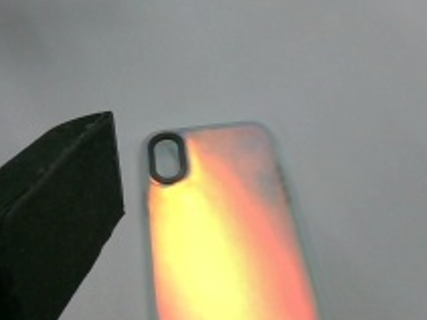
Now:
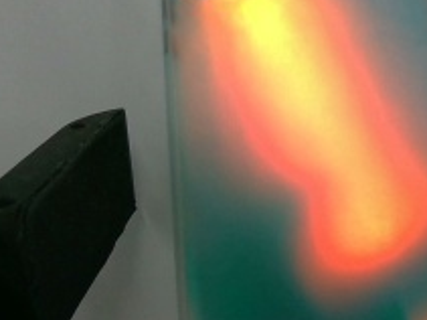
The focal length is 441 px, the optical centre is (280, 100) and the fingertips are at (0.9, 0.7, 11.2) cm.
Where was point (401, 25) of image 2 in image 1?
[261, 198]
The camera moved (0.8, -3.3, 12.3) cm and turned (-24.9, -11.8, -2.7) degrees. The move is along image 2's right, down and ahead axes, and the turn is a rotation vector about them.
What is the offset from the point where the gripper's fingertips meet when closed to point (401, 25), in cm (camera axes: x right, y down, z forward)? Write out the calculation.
Same point in image 1: (261, 198)
Lens distortion: small
Without the rotation = (261, 198) rotated by (24.9, 11.8, 2.7) degrees = (354, 4)
Shift in x = 354 - 401 = -47 px
Pixels from centre = 354 - 280 = 74 px
Depth = (focal length * move right - pixels from centre * move ahead) / shift = (441 * 0.8 - 74 * 12.3) / (-47) = (352.8 - 910.2) / (-47) = -557.4 / (-47) = 11.9 cm
Right of the camera = (x - centre x) * depth / focal length = (401 - 280) * 11.9 / 441 = 3.3 cm
Down from the camera = (y - centre y) * depth / focal length = (25 - 100) * 11.9 / 441 = -2.0 cm
Offset = (right, down, depth) - fingertips = (3.3, -2.0, 11.9) - (0.9, 0.7, 11.2) = (2.4, -2.7, 0.7) cm
Between the fingers? no
